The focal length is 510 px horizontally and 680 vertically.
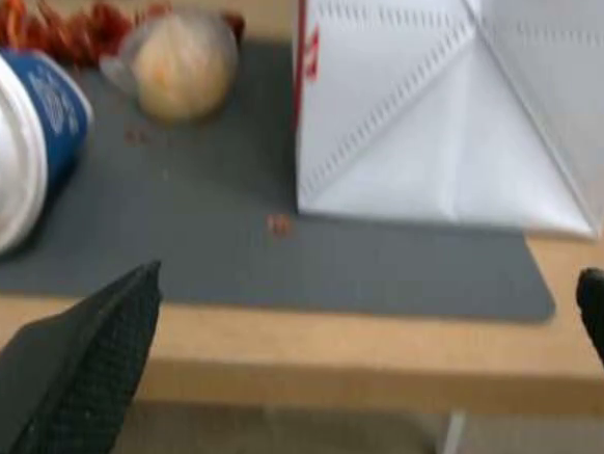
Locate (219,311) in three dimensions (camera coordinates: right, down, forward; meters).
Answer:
(-0.043, 0.033, 0.265)

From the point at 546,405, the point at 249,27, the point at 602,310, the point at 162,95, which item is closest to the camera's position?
the point at 602,310

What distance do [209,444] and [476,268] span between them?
1.01m

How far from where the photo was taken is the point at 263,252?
0.992ft

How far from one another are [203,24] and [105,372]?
37.2 centimetres

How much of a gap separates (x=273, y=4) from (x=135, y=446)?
0.84 m

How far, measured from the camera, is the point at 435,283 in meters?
0.29

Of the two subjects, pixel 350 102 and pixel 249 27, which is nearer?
pixel 350 102

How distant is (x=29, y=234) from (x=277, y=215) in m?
0.15

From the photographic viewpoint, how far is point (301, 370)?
0.789 feet

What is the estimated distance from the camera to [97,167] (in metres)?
0.37

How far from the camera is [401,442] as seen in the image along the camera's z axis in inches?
47.16

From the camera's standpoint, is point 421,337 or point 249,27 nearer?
point 421,337

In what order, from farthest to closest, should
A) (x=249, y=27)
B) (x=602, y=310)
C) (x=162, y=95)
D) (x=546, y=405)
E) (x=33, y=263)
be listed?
(x=249, y=27), (x=162, y=95), (x=33, y=263), (x=546, y=405), (x=602, y=310)

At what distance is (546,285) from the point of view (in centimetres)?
28.8

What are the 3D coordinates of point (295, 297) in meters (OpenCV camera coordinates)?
(-0.003, 0.029, 0.273)

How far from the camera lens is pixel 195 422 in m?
1.22

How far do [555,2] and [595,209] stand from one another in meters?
0.10

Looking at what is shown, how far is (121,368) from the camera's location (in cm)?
10.2

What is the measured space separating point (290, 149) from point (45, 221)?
0.18m

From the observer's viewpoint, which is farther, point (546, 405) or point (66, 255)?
point (66, 255)

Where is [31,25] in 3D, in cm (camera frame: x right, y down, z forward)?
(-26.3, -14.7, 50.5)

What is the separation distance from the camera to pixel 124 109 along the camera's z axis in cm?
44.5
